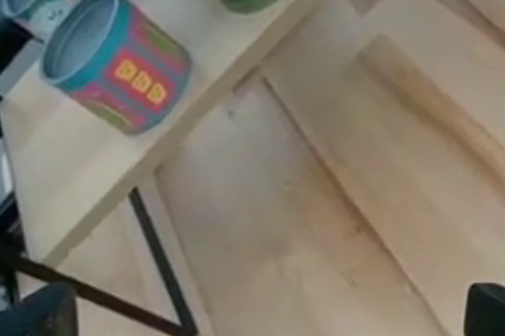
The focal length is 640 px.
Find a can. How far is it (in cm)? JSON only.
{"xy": [114, 61], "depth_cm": 33.4}
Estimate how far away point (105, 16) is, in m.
0.35
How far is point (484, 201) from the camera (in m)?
0.38
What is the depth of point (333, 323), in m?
0.41
